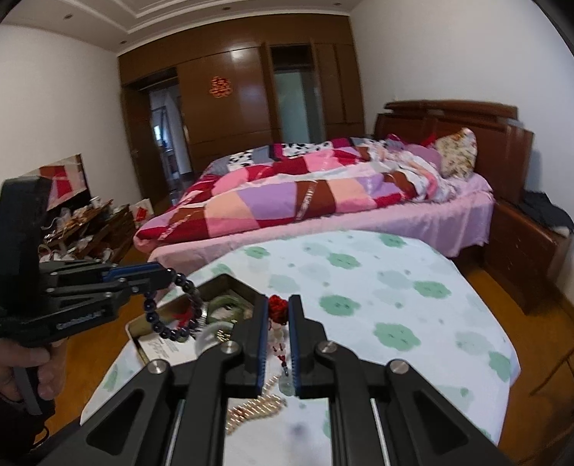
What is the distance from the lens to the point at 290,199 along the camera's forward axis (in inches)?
39.15

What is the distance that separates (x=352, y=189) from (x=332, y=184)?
9.9 centimetres

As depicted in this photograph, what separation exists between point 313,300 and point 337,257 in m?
0.127

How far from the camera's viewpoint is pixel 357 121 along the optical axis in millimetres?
3189

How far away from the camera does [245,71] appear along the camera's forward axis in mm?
2687

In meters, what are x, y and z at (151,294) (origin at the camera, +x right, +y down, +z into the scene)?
(-0.119, 0.054, 0.179)

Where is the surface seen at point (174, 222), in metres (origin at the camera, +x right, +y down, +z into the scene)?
(-0.497, -0.050, 0.965)

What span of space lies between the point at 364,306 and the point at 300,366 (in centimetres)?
30.3

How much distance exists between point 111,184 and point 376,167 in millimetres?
2798

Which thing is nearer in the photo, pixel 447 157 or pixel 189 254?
pixel 189 254

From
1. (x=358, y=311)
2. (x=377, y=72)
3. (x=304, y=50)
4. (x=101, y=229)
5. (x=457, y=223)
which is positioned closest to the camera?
(x=358, y=311)

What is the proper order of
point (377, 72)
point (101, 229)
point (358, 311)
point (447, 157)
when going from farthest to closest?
point (377, 72) > point (101, 229) > point (447, 157) > point (358, 311)

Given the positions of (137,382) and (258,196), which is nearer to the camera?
(137,382)

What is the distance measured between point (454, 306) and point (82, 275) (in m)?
0.476

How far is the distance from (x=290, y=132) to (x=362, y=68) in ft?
5.541

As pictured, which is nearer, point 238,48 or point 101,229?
point 101,229

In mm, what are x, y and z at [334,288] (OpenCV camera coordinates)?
(83, 94, 392)

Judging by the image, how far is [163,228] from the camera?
0.954 m

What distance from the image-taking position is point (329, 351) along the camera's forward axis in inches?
2.92

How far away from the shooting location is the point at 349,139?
2.238m

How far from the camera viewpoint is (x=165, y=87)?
3.166 metres

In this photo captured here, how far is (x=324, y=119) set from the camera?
3075 millimetres

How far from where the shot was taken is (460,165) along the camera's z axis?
115.3 centimetres
